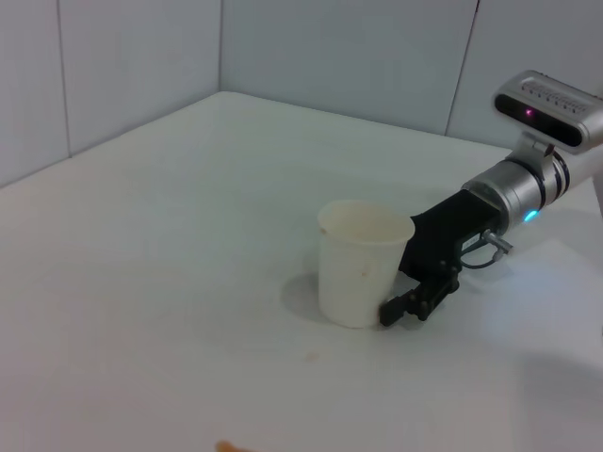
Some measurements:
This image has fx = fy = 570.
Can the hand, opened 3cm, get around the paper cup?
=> No.
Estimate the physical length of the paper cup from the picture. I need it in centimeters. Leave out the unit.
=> 9.6
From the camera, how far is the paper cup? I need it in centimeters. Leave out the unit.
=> 39.9
